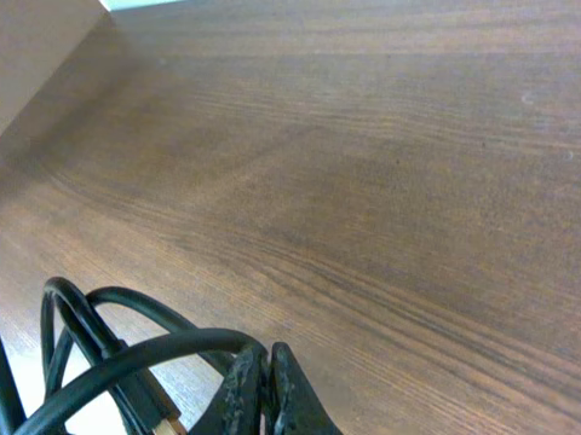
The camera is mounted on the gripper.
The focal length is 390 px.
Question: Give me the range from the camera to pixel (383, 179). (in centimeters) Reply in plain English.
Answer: Approximately 34.0 cm.

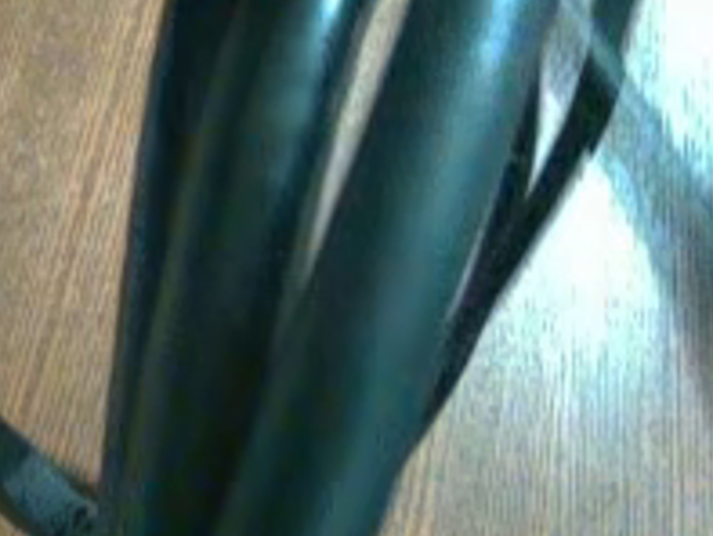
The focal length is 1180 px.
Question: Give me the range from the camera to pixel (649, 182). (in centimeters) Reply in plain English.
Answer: Approximately 35.0 cm.

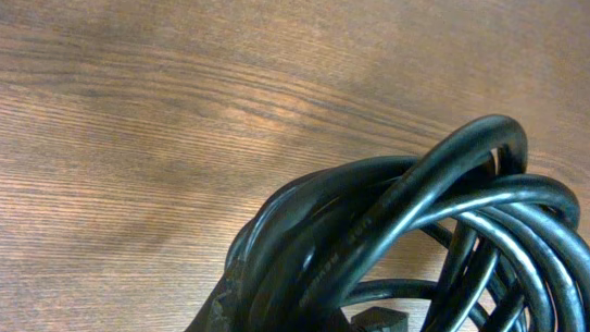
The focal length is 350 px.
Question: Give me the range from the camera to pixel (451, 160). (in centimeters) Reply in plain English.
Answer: Approximately 7.3 cm.

